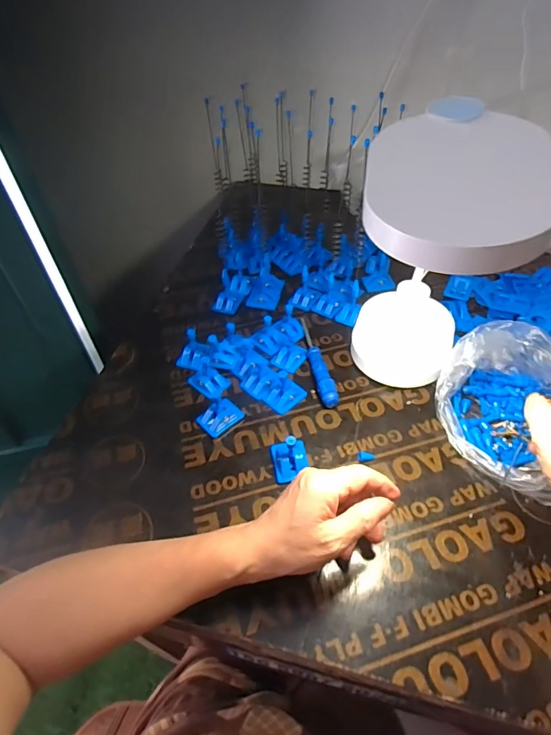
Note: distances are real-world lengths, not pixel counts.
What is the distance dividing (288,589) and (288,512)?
9.3 cm

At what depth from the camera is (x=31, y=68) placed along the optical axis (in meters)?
0.60

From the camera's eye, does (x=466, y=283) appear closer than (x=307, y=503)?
No

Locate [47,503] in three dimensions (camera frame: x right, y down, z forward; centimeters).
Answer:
(-22.9, 13.6, 42.8)

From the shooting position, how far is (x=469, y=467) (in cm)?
43.3

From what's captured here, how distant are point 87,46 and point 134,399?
1.959ft

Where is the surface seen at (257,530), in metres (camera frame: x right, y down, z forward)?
(-0.014, 0.128, 0.336)

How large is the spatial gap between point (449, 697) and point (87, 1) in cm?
98.2

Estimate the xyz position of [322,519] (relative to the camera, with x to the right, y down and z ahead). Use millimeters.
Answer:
(35, 114, 321)

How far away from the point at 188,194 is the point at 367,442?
78.7cm

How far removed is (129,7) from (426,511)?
90.2 cm

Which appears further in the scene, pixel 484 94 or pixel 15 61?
pixel 484 94

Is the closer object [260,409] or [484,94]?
[260,409]

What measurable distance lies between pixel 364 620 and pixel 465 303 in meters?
0.44

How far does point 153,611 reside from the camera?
0.31 metres

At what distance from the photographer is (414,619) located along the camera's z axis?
1.134 feet

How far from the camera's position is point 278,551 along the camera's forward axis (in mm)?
319

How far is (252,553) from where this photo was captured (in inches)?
12.72

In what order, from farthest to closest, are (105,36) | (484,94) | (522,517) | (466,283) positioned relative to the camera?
(484,94), (105,36), (466,283), (522,517)

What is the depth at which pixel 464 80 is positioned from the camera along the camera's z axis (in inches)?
30.59

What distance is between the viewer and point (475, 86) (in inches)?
30.57

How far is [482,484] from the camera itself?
0.42 meters

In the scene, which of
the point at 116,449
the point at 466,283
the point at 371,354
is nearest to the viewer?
the point at 116,449
